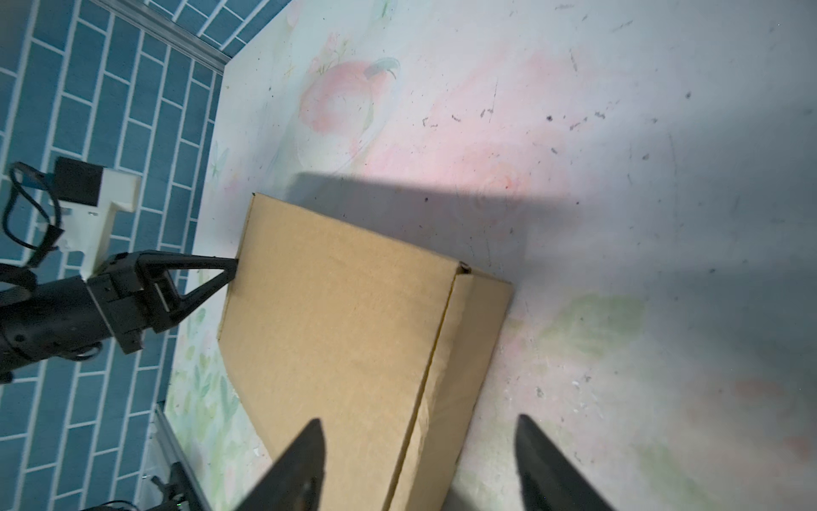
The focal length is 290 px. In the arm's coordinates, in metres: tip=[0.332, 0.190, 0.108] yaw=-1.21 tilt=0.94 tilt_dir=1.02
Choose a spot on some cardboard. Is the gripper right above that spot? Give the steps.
Cardboard: pixel (361, 323)
Going straight down, the gripper lands at: (517, 391)
Gap right in the image ≈ -0.070 m
Gap up in the image ≈ 0.036 m
Image right, in the arm's axes = (cos(yaw), sin(yaw)) = (cos(-1.21), sin(-1.21)) = (0.353, -0.936)
Image up, in the arm's axes = (-sin(yaw), cos(yaw)) = (0.936, 0.353)
Move = gap right · image right + gap up · image up = -0.070 · (0.353, -0.936) + 0.036 · (0.936, 0.353) = (0.009, 0.078) m
Target = tip + move = (0.332, 0.190) + (0.009, 0.078) = (0.341, 0.268) m
Distance to move = √(0.009² + 0.078²) = 0.079 m
Lined up (within 0.02 m)? 0.079 ≥ 0.02, so no
